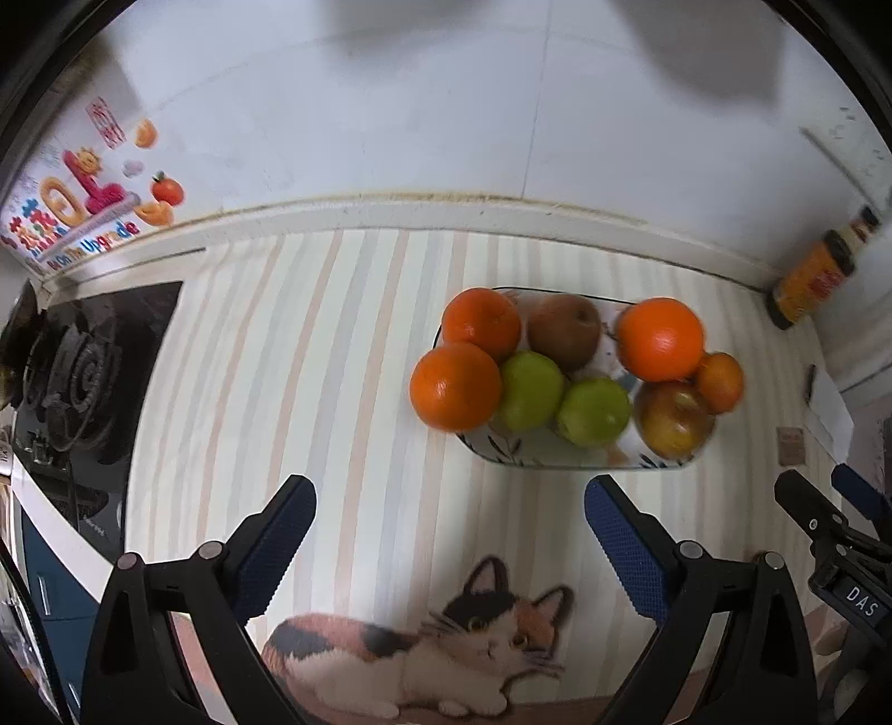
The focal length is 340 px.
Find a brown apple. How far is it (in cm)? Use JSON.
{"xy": [565, 323], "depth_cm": 24.1}
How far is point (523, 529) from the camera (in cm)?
25.3
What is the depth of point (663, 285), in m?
0.33
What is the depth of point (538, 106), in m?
0.21
